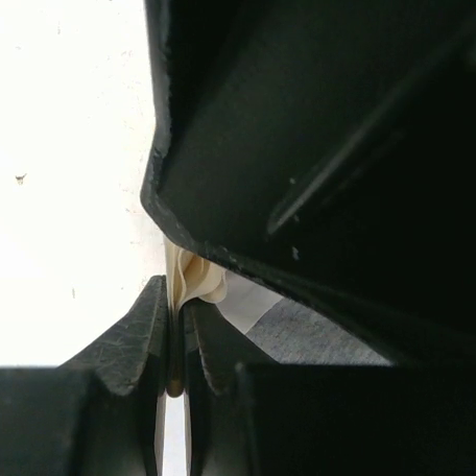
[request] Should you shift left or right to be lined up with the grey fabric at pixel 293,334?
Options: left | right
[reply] right
